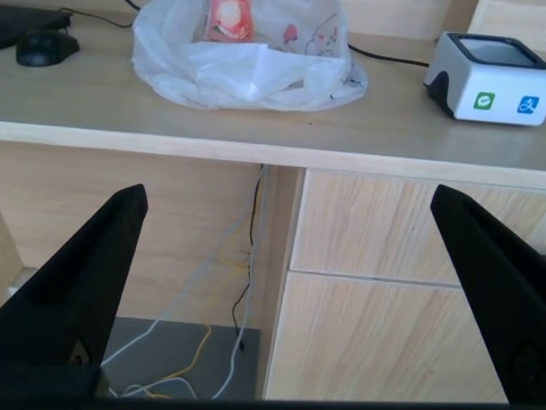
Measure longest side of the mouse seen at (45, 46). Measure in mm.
72

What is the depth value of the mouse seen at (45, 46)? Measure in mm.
430

